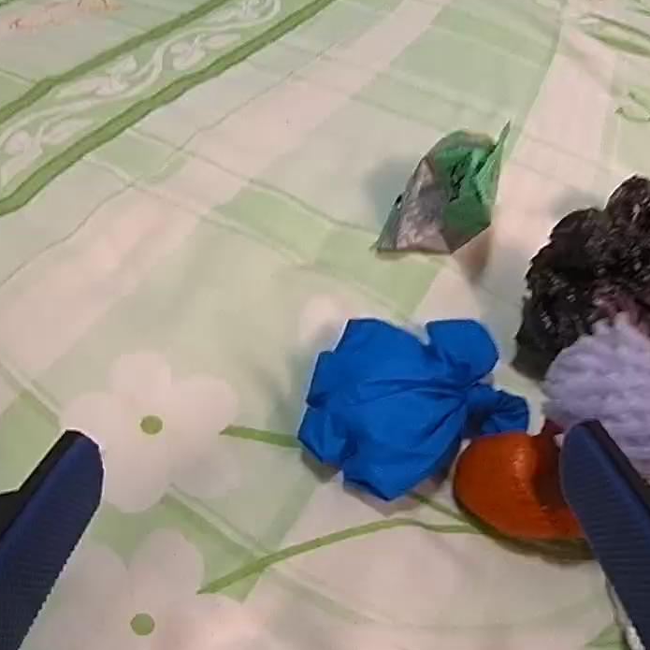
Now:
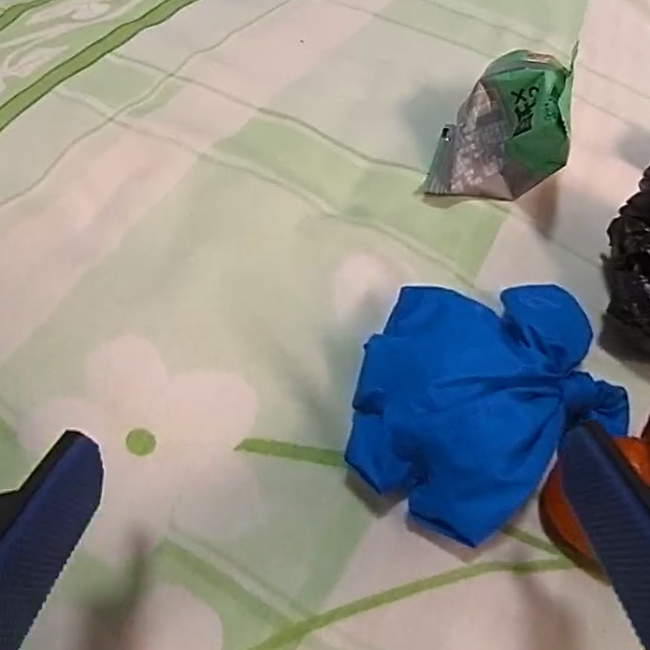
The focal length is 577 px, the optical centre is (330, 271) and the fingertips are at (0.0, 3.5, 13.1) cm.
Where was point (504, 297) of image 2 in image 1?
[428, 328]
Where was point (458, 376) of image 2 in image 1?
[380, 379]
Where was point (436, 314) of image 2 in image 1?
[369, 337]
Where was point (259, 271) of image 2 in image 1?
[243, 308]
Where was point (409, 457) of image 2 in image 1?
[343, 436]
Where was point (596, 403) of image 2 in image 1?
[496, 407]
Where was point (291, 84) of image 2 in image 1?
[276, 159]
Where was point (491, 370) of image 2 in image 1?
[404, 375]
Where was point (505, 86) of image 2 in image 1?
[442, 162]
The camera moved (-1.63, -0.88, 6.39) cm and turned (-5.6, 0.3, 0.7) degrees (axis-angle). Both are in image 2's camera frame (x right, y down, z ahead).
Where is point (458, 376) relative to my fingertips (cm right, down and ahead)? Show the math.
In image 1: (380, 379)
Lens distortion: small
With the camera's turn undone = (380, 379) rotated by (5.6, -0.3, -0.7) degrees = (377, 321)
Shift in x = 377 - 458 = -81 px
Pixels from centre = 377 - 330 = 47 px
Depth = (focal length * move right - pixels from centre * move ahead) / shift = (577 * (-1.63) - 47 * 6.39) / (-81) = (-940.51 - 300.33) / (-81) = -1240.84 / (-81) = 15.3 cm
Right of the camera ≈ 3.5 cm
Down from the camera ≈ 2.9 cm
From the fingertips = (right, down, depth) - fingertips = (3.5, 2.9, 15.3) - (0.0, 3.5, 13.1) = (3.5, -0.6, 2.2) cm
If I closed now, would that point be between the fingertips? no
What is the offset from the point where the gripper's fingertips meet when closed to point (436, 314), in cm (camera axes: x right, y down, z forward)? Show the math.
In image 1: (369, 337)
Lens distortion: small
With the camera's turn undone = (369, 337) rotated by (5.6, -0.3, -0.7) degrees = (366, 280)
Shift in x = 366 - 436 = -70 px
Pixels from centre = 366 - 330 = 36 px
Depth = (focal length * move right - pixels from centre * move ahead) / shift = (577 * (-1.63) - 36 * 6.39) / (-70) = (-940.51 - 230.04) / (-70) = -1170.55 / (-70) = 16.7 cm
Right of the camera = (x - centre x) * depth / focal length = (436 - 330) * 16.7 / 577 = 3.1 cm
Down from the camera = (y - centre y) * depth / focal length = (314 - 271) * 16.7 / 577 = 1.2 cm
From the fingertips = (right, down, depth) - fingertips = (3.1, 1.2, 16.7) - (0.0, 3.5, 13.1) = (3.1, -2.3, 3.6) cm
If I closed now, would that point be between the fingertips? no
